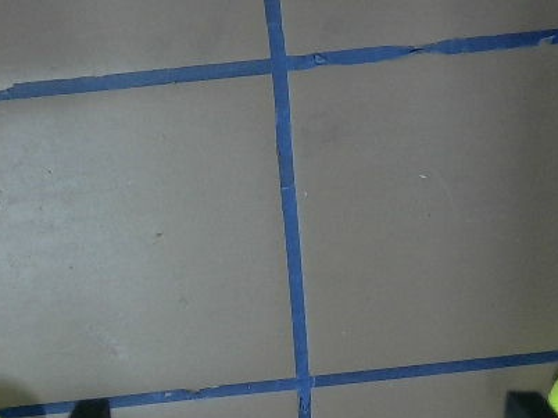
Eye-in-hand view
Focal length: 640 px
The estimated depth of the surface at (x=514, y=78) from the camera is 43 centimeters.
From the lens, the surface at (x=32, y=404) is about 48 centimeters away.
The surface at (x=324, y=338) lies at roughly 48 centimeters from the camera.
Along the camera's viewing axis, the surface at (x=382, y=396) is 50 centimeters out.
